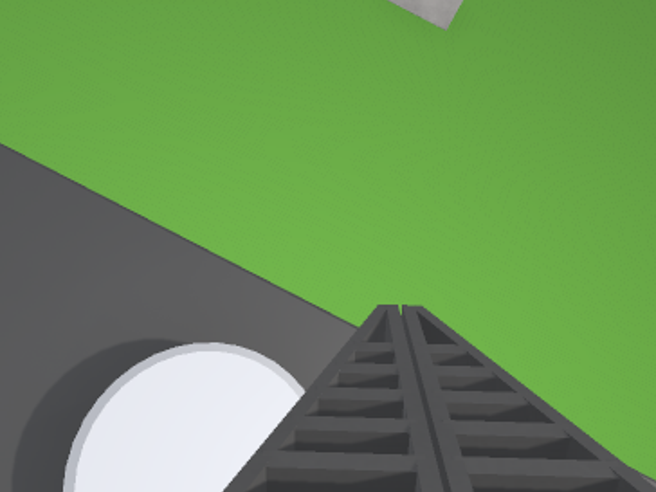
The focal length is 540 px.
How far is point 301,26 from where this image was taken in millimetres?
1470

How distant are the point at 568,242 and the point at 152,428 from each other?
4.505 ft

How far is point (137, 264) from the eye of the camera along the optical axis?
0.234 meters

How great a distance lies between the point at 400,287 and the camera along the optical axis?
4.007 ft

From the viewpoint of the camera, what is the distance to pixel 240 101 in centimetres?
132.5

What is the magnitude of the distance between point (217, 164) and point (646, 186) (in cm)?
117.8

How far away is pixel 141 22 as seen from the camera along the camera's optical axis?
135.5 centimetres

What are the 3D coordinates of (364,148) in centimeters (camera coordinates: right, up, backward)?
(9.2, 24.4, -135.2)

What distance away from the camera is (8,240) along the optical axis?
226 millimetres

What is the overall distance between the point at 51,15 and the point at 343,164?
795 mm

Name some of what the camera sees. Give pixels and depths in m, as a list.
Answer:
- can [168, 446]: 0.178 m

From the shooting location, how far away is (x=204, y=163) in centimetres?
123.6

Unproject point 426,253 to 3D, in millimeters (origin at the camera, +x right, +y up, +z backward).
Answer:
(229, -16, -1271)

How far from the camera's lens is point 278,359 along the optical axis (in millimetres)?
232
